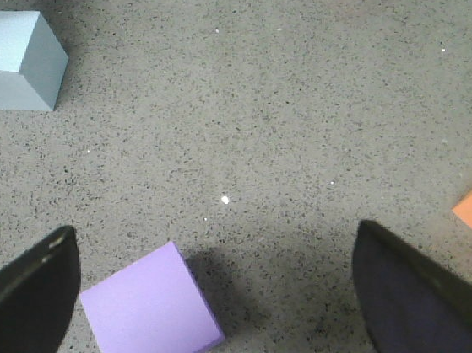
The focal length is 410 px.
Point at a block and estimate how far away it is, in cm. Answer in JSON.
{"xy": [8, 58], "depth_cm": 31.7}
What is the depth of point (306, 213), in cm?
31.2
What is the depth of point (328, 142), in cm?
33.7
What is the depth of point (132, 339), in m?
0.227
